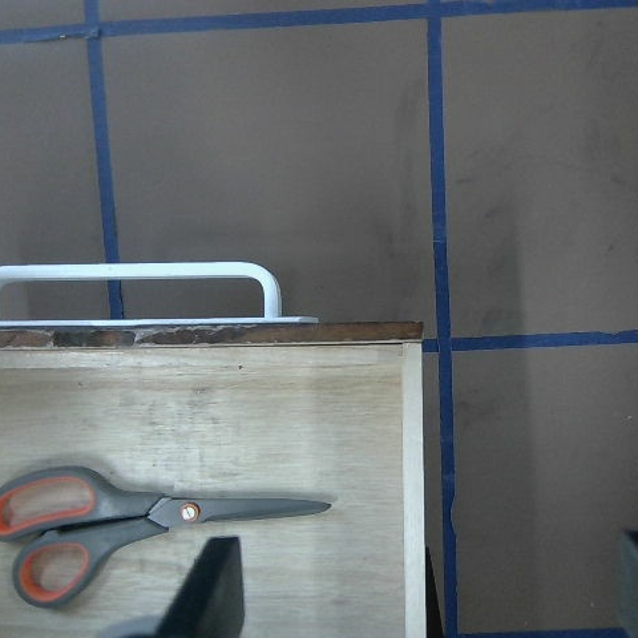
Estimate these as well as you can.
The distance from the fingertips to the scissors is 0.274 meters.
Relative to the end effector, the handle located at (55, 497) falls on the left.
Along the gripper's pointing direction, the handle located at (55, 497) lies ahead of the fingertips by 0.194 meters.
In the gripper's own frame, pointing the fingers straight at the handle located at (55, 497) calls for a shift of 0.202 meters to the left and 0.064 meters down.
